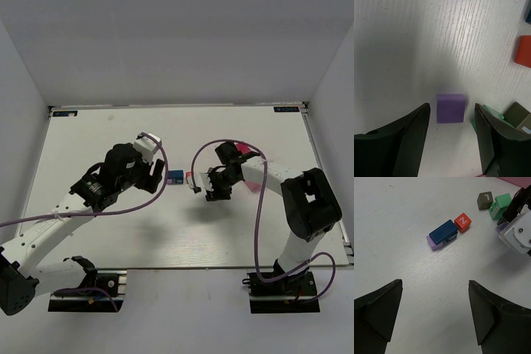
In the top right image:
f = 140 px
Prompt: Looking at the picture, what's the actual width of the purple cube at (450,107) in cm? Answer in a sentence.
Response: It's about 3.0 cm across.

